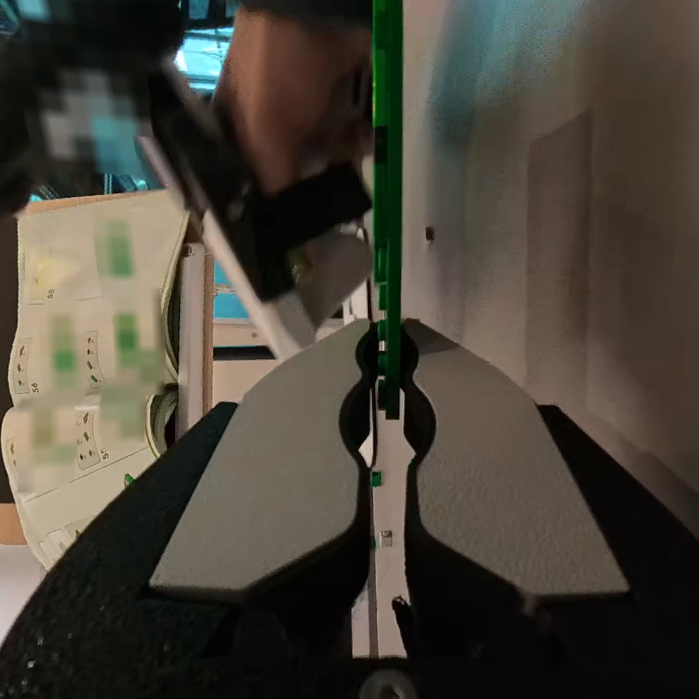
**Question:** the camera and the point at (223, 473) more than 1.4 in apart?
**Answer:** Yes.

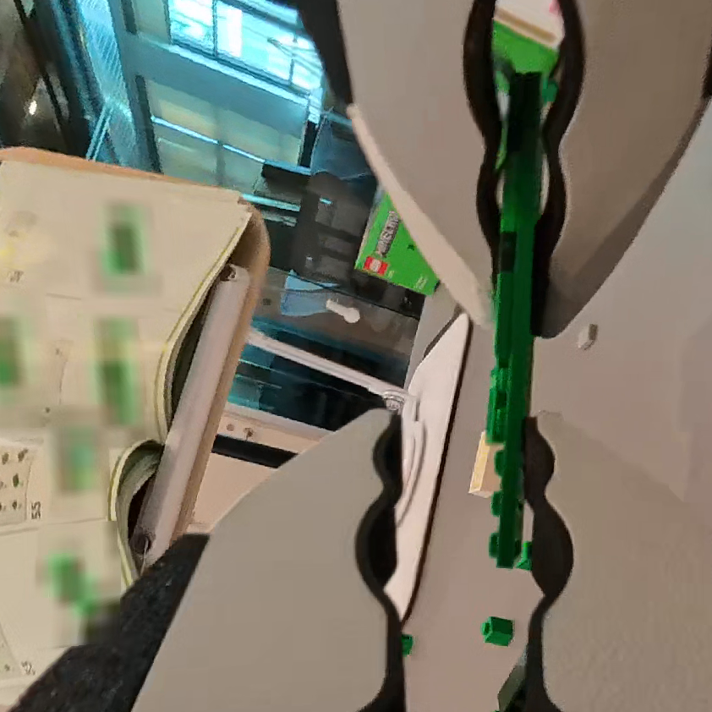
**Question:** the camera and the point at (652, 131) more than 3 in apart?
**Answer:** Yes.

